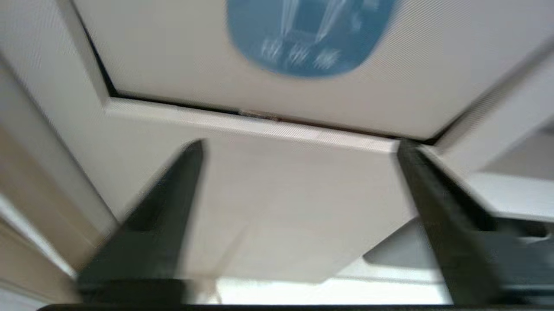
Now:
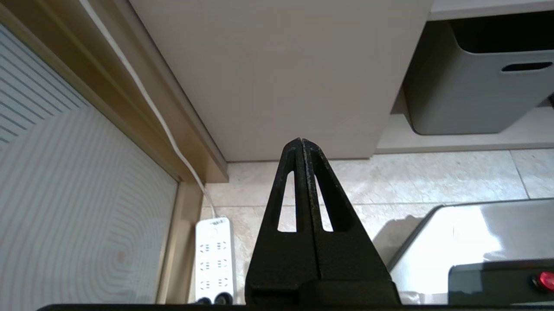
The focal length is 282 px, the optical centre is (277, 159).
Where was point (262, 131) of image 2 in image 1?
[203, 261]
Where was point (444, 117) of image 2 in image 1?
[392, 255]
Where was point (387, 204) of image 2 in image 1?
out of view
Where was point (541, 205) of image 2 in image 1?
out of view
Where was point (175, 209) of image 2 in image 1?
out of view
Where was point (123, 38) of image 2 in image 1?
[26, 196]
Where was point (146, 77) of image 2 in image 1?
[54, 230]
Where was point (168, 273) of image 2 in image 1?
out of view
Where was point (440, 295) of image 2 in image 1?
out of view
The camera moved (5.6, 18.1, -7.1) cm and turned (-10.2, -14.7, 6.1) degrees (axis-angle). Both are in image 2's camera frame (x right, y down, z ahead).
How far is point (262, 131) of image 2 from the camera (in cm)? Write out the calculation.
Match in image 1: (203, 261)
Lens distortion: small
Without the rotation = (203, 261) rotated by (10.2, 14.7, -6.1) degrees = (286, 208)
Parallax in y = 208 − 131 = 77 px
Pixels from centre = 208 − 159 = 49 px
Depth = (focal length × move down − pixels from centre × move ahead) / parallax = (282 × 18.1 − 49 × (-7.1)) / 77 = (5104.2 − (-347.9)) / 77 = 5452.1 / 77 = 70.8 cm
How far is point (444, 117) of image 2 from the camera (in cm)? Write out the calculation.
Match in image 1: (392, 255)
Lens distortion: small
Without the rotation = (392, 255) rotated by (10.2, 14.7, -6.1) degrees = (489, 194)
Parallax in y = 194 − 117 = 77 px
Pixels from centre = 194 − 159 = 35 px
Depth = (focal length × move down − pixels from centre × move ahead) / parallax = (282 × 18.1 − 35 × (-7.1)) / 77 = (5104.2 − (-248.5)) / 77 = 5352.7 / 77 = 69.5 cm
